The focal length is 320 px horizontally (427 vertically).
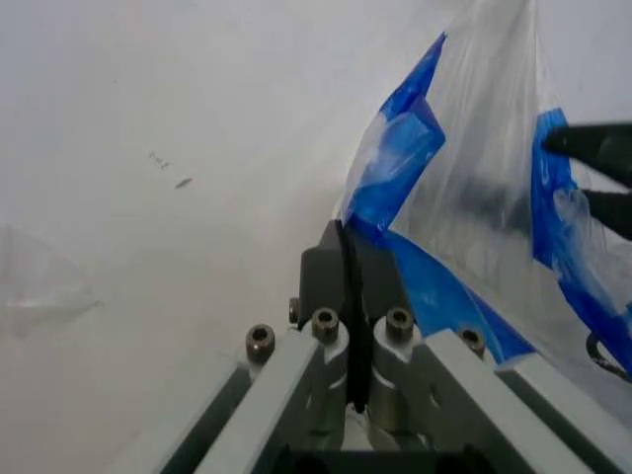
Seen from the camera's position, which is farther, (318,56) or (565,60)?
(565,60)

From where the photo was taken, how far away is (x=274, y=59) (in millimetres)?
222

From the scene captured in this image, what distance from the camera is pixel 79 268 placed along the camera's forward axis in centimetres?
23.2

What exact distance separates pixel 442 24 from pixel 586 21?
0.490 ft

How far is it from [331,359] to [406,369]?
19 mm

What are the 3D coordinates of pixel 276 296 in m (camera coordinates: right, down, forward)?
(-0.033, 0.039, 0.286)

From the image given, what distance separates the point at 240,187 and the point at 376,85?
121 mm

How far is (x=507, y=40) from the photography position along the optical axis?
0.246m

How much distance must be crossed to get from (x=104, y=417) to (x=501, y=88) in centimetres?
39.6

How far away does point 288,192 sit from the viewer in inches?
10.16

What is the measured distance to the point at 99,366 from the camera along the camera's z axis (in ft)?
0.859

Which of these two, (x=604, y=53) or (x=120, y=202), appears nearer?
(x=120, y=202)

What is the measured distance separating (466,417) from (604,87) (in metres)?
0.382

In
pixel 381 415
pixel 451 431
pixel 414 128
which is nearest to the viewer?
pixel 451 431

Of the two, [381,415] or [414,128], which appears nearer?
[381,415]

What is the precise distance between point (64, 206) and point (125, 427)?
0.161 meters

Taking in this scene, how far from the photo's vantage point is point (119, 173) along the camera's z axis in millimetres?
219

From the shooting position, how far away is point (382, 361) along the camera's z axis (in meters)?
0.085

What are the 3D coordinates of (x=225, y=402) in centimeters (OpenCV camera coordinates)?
(-2.0, 2.7, 7.2)

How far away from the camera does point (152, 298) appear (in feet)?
0.838

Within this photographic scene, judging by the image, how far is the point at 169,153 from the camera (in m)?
0.223

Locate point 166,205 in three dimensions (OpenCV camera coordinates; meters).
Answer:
(-0.108, -0.018, 0.235)

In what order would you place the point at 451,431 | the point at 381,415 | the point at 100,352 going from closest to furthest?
1. the point at 451,431
2. the point at 381,415
3. the point at 100,352
